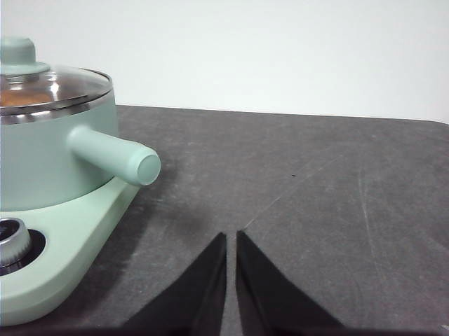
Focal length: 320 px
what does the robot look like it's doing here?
It may be about to work with the electric cooking pot, but the gripper isn't holding anything clear yet.
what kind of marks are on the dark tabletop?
faint scratches and scuffs
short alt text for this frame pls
A mint-green pot with a glass lid sits on a matching base at the left of a mostly empty dark table.
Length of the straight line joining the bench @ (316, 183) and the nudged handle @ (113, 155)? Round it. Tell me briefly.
Between the bench @ (316, 183) and the nudged handle @ (113, 155), the distance is 29 cm.
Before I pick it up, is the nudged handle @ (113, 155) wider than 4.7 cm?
No
